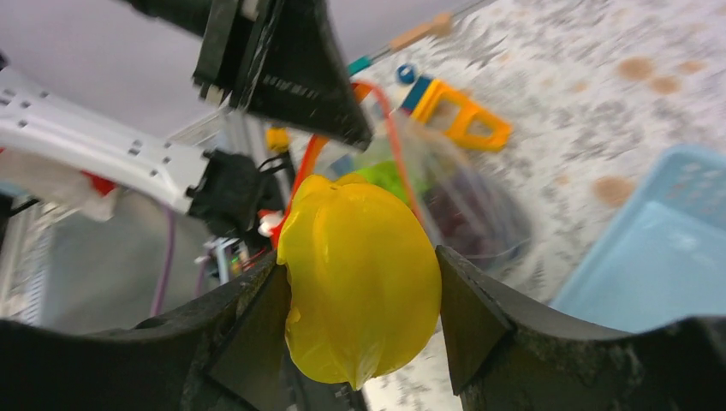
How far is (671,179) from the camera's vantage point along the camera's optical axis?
0.341 m

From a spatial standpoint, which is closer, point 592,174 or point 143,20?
point 592,174

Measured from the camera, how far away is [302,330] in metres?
0.123

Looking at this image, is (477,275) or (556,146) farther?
(556,146)

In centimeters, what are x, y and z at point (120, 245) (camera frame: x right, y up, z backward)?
(-41.1, -5.9, -61.3)

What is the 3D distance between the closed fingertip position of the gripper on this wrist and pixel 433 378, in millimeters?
280

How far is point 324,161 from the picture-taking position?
1.808ft

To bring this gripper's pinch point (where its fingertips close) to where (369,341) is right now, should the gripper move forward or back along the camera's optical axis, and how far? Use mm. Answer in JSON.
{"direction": "back", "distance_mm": 31}

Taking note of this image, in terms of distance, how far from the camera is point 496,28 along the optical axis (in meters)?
0.574

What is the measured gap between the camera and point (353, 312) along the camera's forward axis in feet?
0.383

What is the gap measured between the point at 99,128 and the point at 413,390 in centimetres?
40.5

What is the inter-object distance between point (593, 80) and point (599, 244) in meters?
0.276

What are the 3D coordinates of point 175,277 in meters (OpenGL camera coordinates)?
(-0.281, -0.101, -0.543)

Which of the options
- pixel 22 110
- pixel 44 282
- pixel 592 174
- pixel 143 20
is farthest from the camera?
pixel 44 282

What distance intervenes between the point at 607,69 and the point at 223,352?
1.863 feet

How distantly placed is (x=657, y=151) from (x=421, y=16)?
447 millimetres

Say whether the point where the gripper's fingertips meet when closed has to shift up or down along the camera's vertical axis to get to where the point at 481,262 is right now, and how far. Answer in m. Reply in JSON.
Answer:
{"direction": "down", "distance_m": 0.025}

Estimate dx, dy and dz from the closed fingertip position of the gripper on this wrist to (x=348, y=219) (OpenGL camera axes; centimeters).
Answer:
(-0.5, 1.5, 3.0)

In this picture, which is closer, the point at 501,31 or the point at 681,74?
the point at 681,74

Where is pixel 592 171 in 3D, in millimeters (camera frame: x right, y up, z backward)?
(259, 43, -420)

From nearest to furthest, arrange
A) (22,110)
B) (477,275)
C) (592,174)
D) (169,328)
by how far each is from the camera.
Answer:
(169,328) < (477,275) < (22,110) < (592,174)

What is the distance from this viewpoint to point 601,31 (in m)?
0.507

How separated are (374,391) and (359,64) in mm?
509

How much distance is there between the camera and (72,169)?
0.603 m

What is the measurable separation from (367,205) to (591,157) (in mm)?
406

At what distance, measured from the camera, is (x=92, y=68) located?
1.862ft

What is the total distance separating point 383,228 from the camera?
122 millimetres
